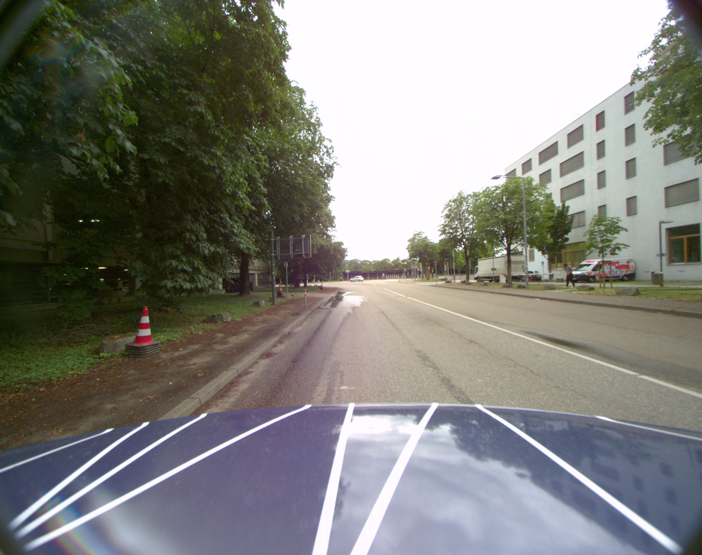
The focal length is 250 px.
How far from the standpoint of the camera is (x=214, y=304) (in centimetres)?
1381

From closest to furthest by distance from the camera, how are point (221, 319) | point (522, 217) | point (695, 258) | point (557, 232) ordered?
point (221, 319), point (522, 217), point (695, 258), point (557, 232)

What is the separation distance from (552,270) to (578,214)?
7879 mm

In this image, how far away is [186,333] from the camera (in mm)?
7217

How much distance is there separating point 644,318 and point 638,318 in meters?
0.35

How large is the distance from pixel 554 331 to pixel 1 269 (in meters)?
25.0

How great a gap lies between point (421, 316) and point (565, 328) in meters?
4.59

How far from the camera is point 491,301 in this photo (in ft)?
47.1

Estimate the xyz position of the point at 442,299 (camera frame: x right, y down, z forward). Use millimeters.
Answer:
(5901, 1276, 16186)

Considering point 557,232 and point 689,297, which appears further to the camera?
point 557,232

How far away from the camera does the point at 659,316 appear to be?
809 centimetres

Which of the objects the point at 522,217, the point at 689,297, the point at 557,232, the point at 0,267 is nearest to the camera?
the point at 689,297

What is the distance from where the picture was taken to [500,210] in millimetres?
21000

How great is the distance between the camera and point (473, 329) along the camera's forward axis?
762cm

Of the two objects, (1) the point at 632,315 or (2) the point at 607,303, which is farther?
(2) the point at 607,303

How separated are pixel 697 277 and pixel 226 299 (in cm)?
3797

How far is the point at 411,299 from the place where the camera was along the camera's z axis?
17.3 m

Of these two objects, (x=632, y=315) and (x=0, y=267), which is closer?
(x=632, y=315)

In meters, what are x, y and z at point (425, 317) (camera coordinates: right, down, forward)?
(2.96, 1.53, 10.03)

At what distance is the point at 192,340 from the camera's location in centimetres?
663

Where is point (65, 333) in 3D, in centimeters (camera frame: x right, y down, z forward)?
(-726, 135, 623)

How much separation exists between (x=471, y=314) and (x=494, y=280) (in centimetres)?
2434

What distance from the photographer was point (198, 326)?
816 cm
